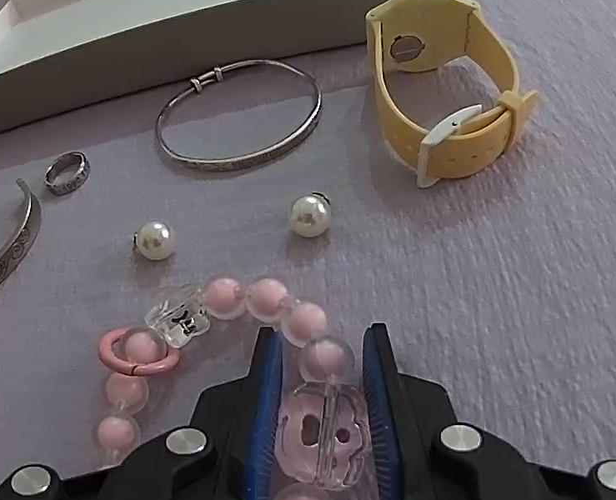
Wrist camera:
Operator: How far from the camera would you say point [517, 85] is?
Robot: 158 millimetres.
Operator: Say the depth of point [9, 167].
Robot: 223 millimetres.
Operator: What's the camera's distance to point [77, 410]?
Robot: 136 millimetres.
